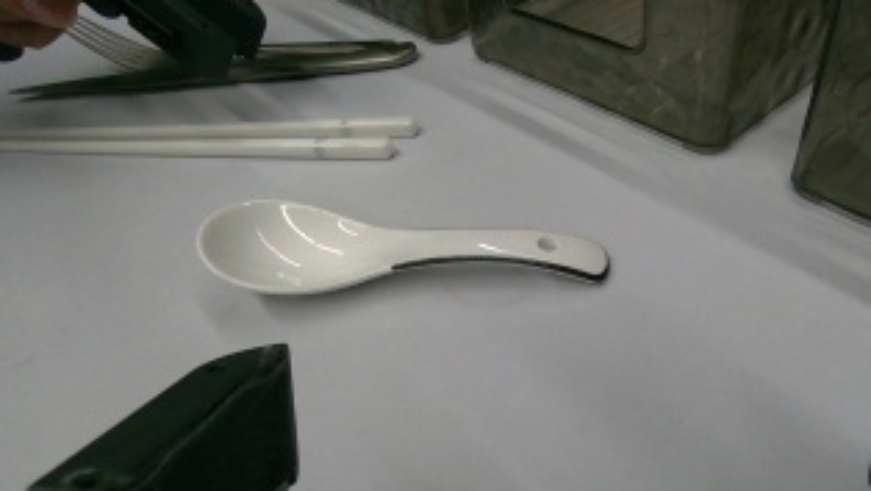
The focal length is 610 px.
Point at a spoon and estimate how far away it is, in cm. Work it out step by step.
Pixel: (278, 245)
Opposite edges: (198, 246), (600, 246)
Span in the image = 600 − 198 = 402 px
Actual span ≈ 13.1 cm
Distance from the camera = focal length × actual span ÷ span in the image = 610 × 13.1 ÷ 402 = 19.9 cm
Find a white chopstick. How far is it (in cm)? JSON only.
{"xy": [278, 148], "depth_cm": 26.8}
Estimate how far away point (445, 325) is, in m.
0.19
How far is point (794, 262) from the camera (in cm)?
18.4
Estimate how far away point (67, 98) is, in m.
0.34
